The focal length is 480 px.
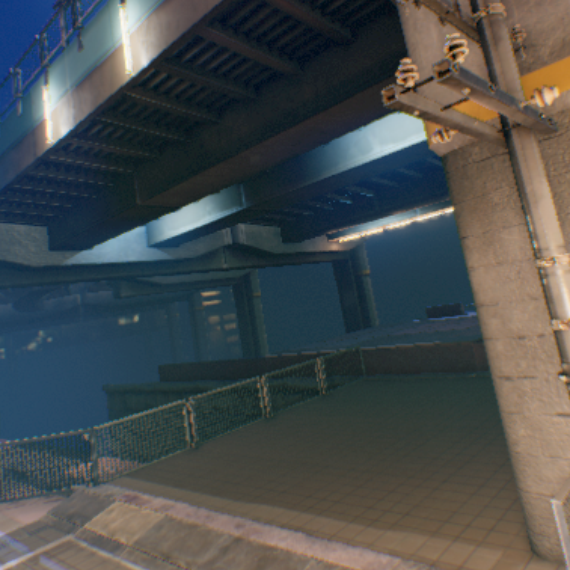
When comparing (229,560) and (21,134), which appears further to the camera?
(21,134)

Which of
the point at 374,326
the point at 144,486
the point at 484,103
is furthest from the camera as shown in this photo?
the point at 374,326

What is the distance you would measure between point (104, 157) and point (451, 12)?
16.5 meters

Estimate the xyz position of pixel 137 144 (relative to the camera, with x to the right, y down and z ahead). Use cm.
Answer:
(-515, -502, 1651)

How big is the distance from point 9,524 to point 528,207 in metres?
10.8

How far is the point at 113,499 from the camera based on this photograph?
956 centimetres

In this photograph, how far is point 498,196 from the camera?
5179mm

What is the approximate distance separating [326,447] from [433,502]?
364 centimetres

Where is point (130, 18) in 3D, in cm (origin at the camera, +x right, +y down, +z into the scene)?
(-388, -671, 1137)

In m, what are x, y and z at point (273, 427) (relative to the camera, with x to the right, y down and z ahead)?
(-0.27, 3.52, 13.00)

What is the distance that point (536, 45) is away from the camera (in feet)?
15.3

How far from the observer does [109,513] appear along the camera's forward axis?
29.9 feet

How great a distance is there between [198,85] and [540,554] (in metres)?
11.7

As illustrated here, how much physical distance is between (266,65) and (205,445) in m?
9.52

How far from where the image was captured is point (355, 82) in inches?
436

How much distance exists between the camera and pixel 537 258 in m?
3.35

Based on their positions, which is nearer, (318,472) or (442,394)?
(318,472)

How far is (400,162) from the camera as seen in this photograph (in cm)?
1815

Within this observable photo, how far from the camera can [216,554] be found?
22.7ft

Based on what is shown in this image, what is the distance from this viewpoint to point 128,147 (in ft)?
53.3

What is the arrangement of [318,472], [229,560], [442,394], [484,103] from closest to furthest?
1. [484,103]
2. [229,560]
3. [318,472]
4. [442,394]

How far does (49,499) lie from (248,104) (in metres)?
10.9

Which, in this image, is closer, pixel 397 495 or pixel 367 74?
pixel 397 495
